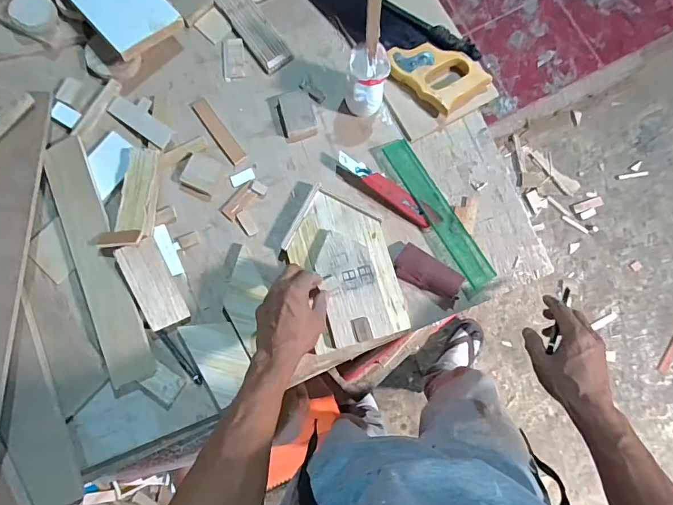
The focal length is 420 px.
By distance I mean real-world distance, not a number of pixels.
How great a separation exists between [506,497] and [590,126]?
1.436 m

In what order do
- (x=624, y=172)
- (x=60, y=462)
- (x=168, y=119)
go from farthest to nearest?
(x=624, y=172), (x=168, y=119), (x=60, y=462)

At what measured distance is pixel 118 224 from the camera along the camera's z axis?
0.613 m

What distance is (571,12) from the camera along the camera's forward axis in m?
1.449

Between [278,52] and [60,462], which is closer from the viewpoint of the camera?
[60,462]

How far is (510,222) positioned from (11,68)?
810 millimetres

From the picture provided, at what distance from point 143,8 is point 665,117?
5.371 feet

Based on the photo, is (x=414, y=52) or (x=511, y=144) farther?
(x=511, y=144)

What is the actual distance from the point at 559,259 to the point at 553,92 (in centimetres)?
52.9

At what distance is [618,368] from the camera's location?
1288 millimetres

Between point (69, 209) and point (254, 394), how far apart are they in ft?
1.363

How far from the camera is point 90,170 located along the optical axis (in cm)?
63.4

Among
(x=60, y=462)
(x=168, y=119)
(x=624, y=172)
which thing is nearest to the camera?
(x=60, y=462)

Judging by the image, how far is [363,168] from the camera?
63.8 cm

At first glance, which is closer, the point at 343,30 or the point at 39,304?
the point at 39,304

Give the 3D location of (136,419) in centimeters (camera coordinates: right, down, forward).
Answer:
(-28.9, 24.1, 58.7)

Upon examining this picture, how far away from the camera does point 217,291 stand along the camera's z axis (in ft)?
2.026

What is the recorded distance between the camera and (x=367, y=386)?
74.9 cm

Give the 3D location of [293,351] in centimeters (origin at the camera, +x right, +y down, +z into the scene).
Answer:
(-5.1, 11.6, 48.5)

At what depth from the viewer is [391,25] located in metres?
0.708

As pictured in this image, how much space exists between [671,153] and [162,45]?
1577mm

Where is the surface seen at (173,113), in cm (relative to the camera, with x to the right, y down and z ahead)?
(-25.9, -21.8, 67.5)

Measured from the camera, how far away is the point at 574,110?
1.430m
